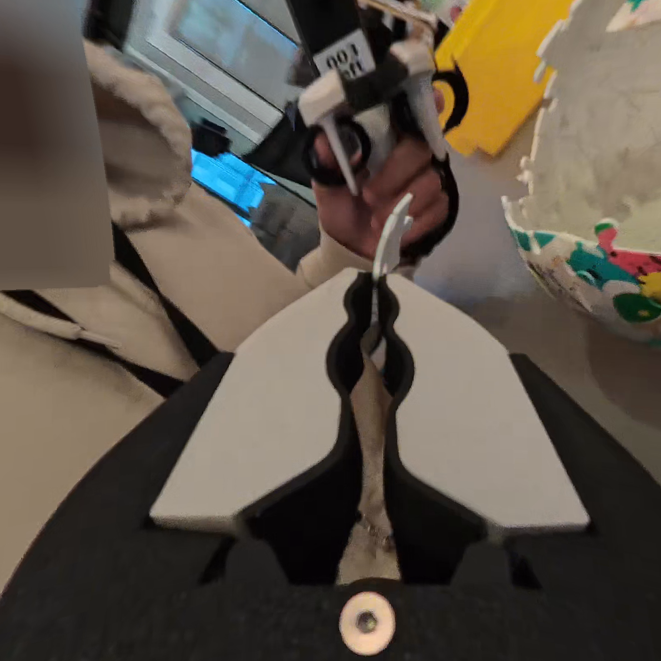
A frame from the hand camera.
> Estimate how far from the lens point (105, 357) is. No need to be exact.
28 cm
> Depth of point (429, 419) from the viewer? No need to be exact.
8 cm
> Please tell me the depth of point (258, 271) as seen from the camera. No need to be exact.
36 cm
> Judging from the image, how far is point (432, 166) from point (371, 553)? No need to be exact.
26 cm
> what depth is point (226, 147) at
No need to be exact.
398 cm
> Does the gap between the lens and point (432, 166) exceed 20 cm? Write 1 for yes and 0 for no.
1
